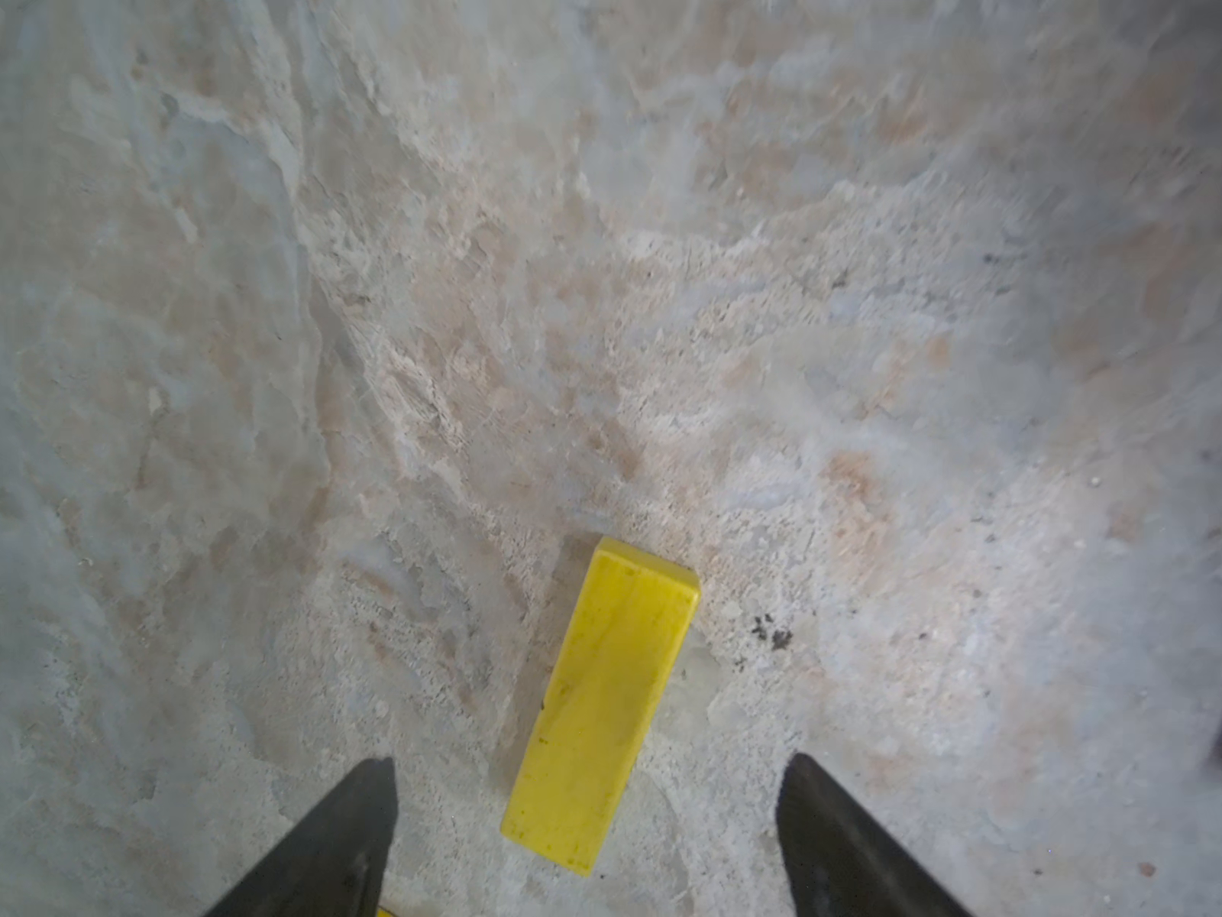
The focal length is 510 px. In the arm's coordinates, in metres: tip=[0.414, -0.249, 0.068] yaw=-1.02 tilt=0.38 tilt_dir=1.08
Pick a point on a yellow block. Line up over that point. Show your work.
Yellow block: pixel (642, 594)
Spot straight below the gripper: (616, 674)
Gap right in the image ≈ 0.007 m
Gap up in the image ≈ 0.021 m
Image right, in the arm's axes = (cos(yaw), sin(yaw)) = (cos(-1.02), sin(-1.02)) = (0.523, -0.852)
Image up, in the arm's axes = (-sin(yaw), cos(yaw)) = (0.852, 0.523)
Move = gap right * image right + gap up * image up = 0.007 * (0.523, -0.852) + 0.021 * (0.852, 0.523) = (0.022, 0.005) m
Goal = tip + move = (0.414, -0.249) + (0.022, 0.005) = (0.436, -0.244) m
Distance to move = sqrt(0.022^2 + 0.005^2) = 0.023 m
Lined up to begin with (within 0.02 m)? 0.023 >= 0.02, so no
